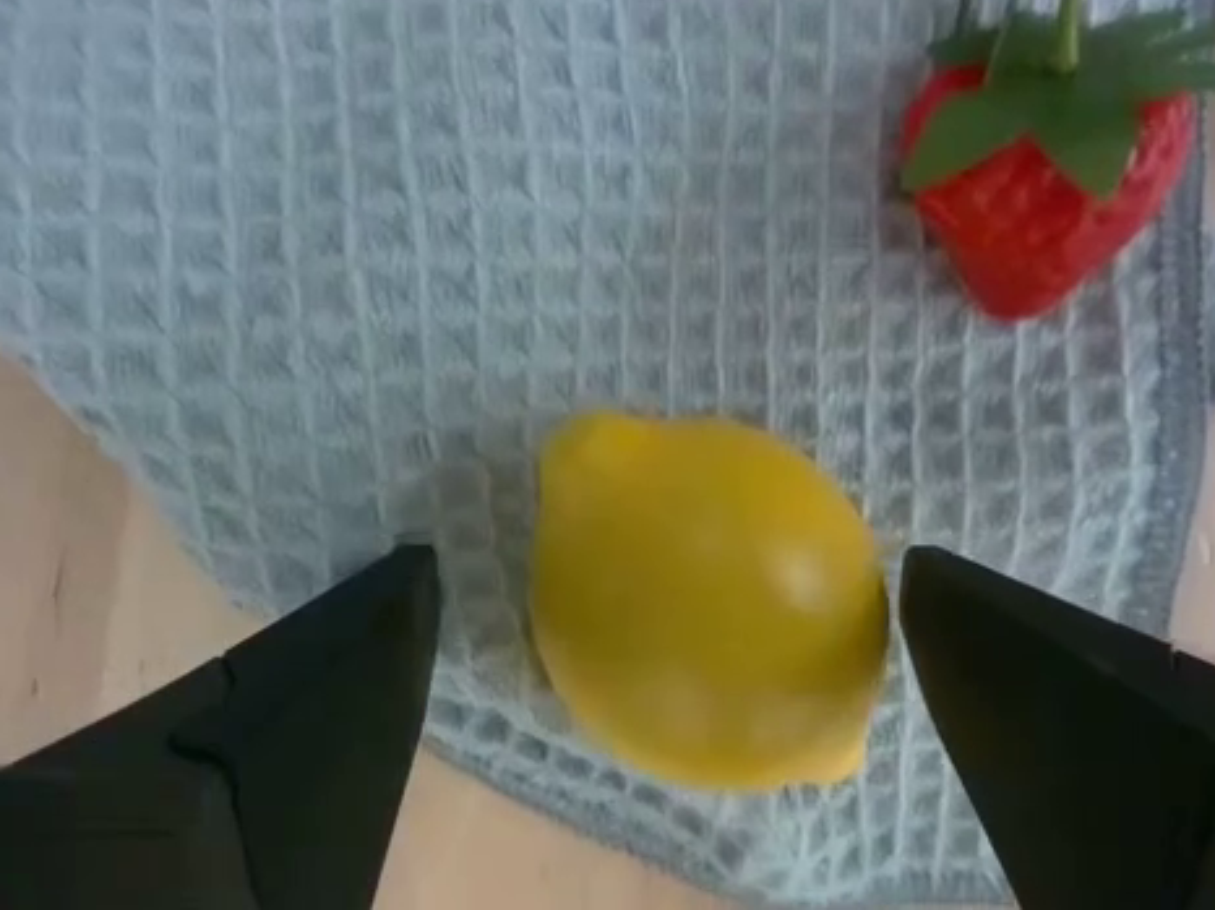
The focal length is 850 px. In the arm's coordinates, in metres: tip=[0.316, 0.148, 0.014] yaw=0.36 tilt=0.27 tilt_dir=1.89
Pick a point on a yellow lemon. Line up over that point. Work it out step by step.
Yellow lemon: at (702, 598)
Where the gripper would land: (696, 582)
Error right in the picture: about -0.001 m
Error up in the picture: about 0.003 m
Picture right, in the arm's axes = (cos(yaw), sin(yaw)) = (cos(0.36), sin(0.36)) = (0.936, 0.352)
Picture up, in the arm's axes = (-sin(yaw), cos(yaw)) = (-0.352, 0.936)
Move = error right * picture right + error up * picture up = -0.001 * (0.936, 0.352) + 0.003 * (-0.352, 0.936) = (-0.002, 0.002) m
Target = tip + move = (0.316, 0.148) + (-0.002, 0.002) = (0.314, 0.150) m
Distance to move = sqrt((-0.002)^2 + 0.002^2) = 0.003 m
Lined up before the move (within 0.02 m)? 0.003 < 0.02, so yes
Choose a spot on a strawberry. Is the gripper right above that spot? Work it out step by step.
Strawberry: at (1057, 131)
Where the gripper would land: (696, 582)
Error right in the picture: about 0.036 m
Error up in the picture: about 0.053 m
Picture right, in the arm's axes = (cos(yaw), sin(yaw)) = (cos(0.36), sin(0.36)) = (0.936, 0.352)
Picture up, in the arm's axes = (-sin(yaw), cos(yaw)) = (-0.352, 0.936)
Move = error right * picture right + error up * picture up = 0.036 * (0.936, 0.352) + 0.053 * (-0.352, 0.936) = (0.015, 0.062) m
Target = tip + move = (0.316, 0.148) + (0.015, 0.062) = (0.331, 0.210) m
Distance to move = sqrt(0.015^2 + 0.062^2) = 0.064 m
Lined up (within 0.02 m)? 0.064 >= 0.02, so no
